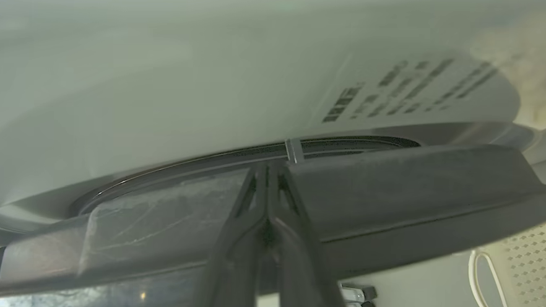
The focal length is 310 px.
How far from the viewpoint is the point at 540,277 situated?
1.456ft

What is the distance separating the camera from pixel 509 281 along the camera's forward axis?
1.456 ft

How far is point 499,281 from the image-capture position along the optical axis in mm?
444

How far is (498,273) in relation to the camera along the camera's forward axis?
446 mm
